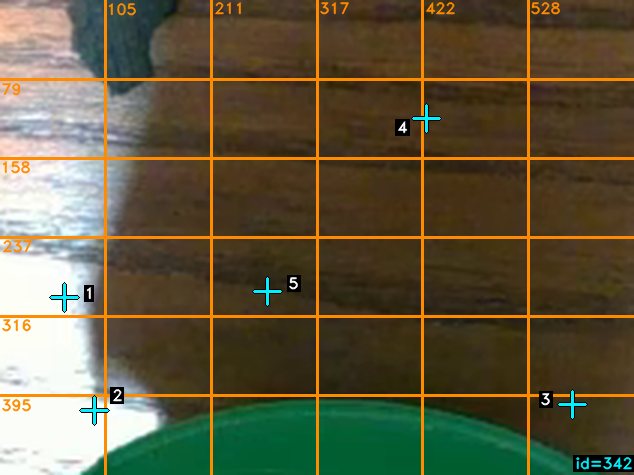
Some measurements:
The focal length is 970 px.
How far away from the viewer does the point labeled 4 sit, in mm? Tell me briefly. I'd estimate 98 millimetres.
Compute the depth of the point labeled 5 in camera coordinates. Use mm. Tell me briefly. About 108 millimetres from the camera.
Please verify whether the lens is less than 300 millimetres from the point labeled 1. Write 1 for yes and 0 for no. 1
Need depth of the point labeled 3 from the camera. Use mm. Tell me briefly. The point labeled 3 sits about 109 millimetres away.
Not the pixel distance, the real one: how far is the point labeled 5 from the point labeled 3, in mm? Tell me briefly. It comes to 37 millimetres.
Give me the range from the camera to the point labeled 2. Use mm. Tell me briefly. I'd say 116 millimetres.
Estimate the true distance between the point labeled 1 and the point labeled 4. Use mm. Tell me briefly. Close to 46 millimetres.
